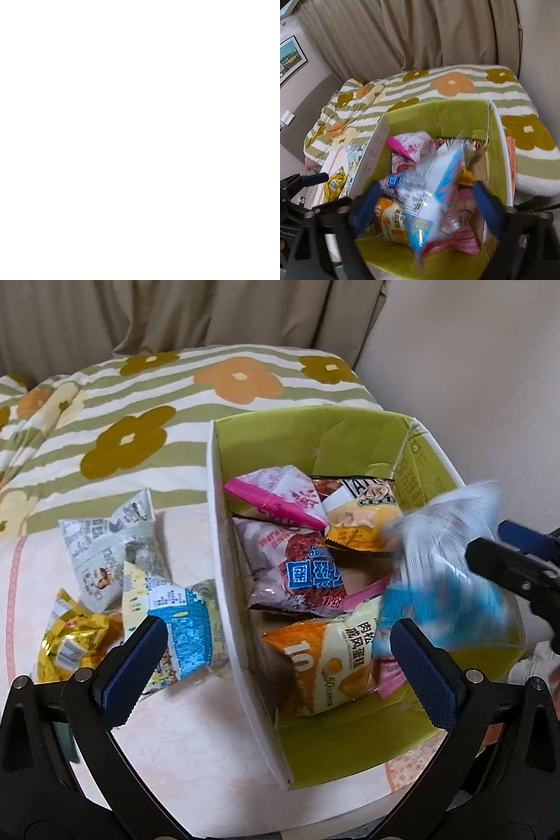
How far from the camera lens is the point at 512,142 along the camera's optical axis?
264mm

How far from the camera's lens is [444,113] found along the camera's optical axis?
11.83 inches

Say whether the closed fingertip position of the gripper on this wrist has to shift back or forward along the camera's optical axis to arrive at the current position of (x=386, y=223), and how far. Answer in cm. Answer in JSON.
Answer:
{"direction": "forward", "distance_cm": 6.7}

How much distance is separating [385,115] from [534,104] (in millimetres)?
1101

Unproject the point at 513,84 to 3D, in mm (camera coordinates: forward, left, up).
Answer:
(687, -641, 404)

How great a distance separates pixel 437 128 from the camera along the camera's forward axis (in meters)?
0.331

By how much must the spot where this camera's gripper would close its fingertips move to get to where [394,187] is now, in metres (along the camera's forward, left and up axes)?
(0.101, 0.055, -0.043)

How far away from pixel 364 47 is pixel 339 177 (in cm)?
145.3

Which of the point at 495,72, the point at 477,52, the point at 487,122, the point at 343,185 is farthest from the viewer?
the point at 477,52

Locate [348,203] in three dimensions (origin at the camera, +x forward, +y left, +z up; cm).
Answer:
(11.5, 7.9, -6.6)

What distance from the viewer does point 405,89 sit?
102.1 cm

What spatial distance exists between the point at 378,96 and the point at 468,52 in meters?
0.944

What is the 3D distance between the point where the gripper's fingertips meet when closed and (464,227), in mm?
114

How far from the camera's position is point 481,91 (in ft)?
2.392

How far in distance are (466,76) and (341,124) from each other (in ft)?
3.476

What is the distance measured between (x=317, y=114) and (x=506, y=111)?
1760mm

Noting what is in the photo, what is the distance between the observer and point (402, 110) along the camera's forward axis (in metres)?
0.311

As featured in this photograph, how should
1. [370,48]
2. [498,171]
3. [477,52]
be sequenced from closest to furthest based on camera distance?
1. [498,171]
2. [477,52]
3. [370,48]

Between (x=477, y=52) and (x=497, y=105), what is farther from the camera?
(x=477, y=52)

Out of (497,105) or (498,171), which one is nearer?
(498,171)

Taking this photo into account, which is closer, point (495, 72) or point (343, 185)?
point (343, 185)

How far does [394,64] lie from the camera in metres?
1.317

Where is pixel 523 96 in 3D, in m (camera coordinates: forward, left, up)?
(0.598, -0.628, 0.283)

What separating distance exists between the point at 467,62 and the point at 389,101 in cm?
84.5

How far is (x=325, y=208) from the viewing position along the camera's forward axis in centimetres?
8.8

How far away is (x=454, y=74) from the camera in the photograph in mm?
867

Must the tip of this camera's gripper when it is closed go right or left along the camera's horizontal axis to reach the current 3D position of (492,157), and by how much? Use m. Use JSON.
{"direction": "right", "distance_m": 0.145}
